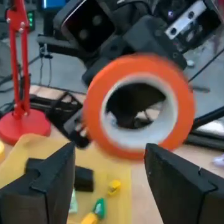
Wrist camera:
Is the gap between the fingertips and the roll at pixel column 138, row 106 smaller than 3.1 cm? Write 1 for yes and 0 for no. 0
